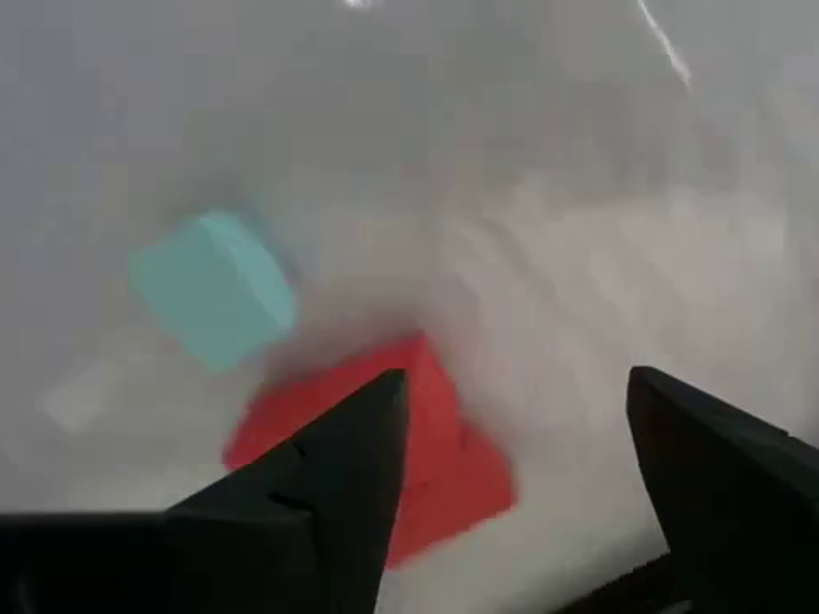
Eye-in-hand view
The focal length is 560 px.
> find the forward offset of the mint-teal block at (209, 285) from the fingertips along the tool axis
a) 6 cm b) 3 cm c) 27 cm d) 13 cm
a) 6 cm
> How far should the hand move laterally to line up with the red block at (424, 434)?
a) right by 3 cm b) left by 3 cm
b) left by 3 cm
> Please tell me how far I should go up or down in the end effector's frame to center on the red block at (424, 434).
a) down by 4 cm b) up by 4 cm
a) down by 4 cm
> Can you confirm the jaws are lined up with the mint-teal block at (209, 285) to within 4 cm?
a) Yes b) No
b) No
> Give me the range from the camera to the red block at (424, 434).
a) 16 cm b) 27 cm
a) 16 cm
